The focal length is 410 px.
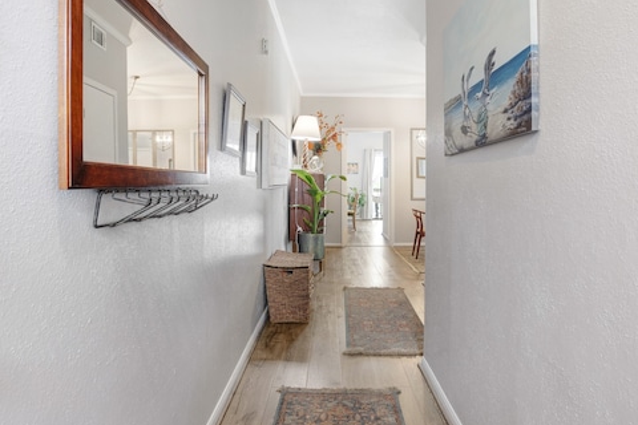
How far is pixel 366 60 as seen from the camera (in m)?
4.80

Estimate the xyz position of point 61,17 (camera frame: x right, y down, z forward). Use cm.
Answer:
(-47, -36, 75)

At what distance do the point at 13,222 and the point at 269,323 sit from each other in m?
2.56

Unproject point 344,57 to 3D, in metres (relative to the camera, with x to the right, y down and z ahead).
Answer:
(0.32, -1.85, 4.72)

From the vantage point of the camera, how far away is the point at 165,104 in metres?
1.20

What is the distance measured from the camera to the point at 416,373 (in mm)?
2346

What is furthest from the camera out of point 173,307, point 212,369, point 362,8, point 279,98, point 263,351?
point 279,98

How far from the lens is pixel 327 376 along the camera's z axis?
231 centimetres

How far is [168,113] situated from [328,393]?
5.24ft

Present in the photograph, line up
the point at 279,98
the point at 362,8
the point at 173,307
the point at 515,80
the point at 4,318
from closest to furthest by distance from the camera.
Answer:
the point at 4,318 → the point at 515,80 → the point at 173,307 → the point at 362,8 → the point at 279,98

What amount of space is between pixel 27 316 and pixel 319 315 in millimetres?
2707

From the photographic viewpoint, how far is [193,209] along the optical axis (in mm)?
1421

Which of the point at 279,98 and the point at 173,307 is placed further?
the point at 279,98

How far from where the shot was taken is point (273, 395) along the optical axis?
2.13m

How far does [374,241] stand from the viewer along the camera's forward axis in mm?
7496

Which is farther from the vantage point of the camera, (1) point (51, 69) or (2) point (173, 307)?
(2) point (173, 307)

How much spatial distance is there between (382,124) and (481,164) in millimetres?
5399

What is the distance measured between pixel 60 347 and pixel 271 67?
307 cm

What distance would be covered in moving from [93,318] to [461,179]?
1.37m

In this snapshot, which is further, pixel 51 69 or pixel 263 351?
pixel 263 351

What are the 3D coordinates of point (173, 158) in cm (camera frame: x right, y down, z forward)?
(-44, -17, 126)

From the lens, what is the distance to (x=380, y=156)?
38.7 ft

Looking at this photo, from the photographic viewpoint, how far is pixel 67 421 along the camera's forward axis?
85 centimetres
